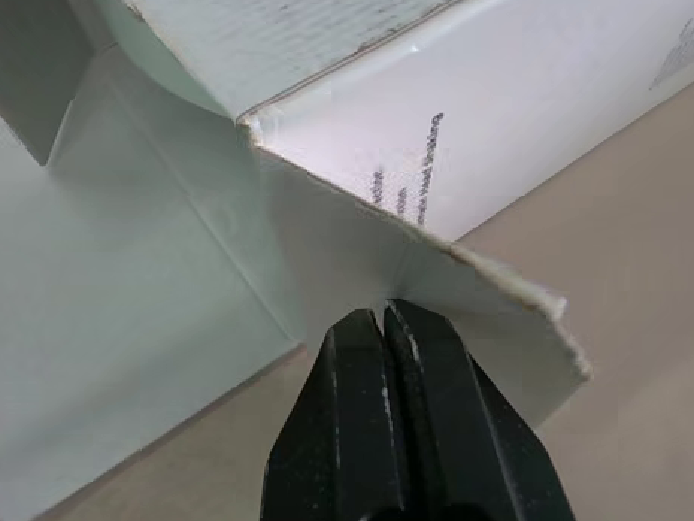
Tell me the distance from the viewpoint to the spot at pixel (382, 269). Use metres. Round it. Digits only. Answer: 0.10
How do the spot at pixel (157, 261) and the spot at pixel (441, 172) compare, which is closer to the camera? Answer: spot at pixel (441, 172)
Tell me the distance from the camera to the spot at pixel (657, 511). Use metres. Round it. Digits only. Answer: 0.13
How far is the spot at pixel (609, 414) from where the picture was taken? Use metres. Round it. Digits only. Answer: 0.14
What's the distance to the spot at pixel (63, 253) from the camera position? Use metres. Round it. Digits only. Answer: 0.17
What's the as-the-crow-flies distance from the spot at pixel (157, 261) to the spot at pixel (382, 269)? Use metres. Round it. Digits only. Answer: 0.09
